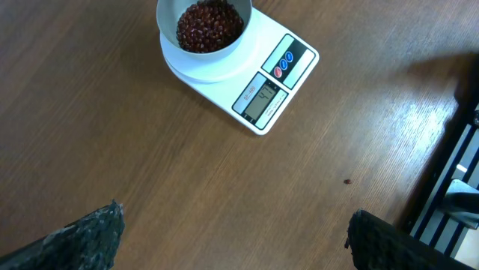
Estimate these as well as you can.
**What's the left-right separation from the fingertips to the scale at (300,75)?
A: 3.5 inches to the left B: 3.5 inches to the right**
B

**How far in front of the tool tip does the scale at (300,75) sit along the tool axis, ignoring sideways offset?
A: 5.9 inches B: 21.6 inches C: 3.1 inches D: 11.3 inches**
D

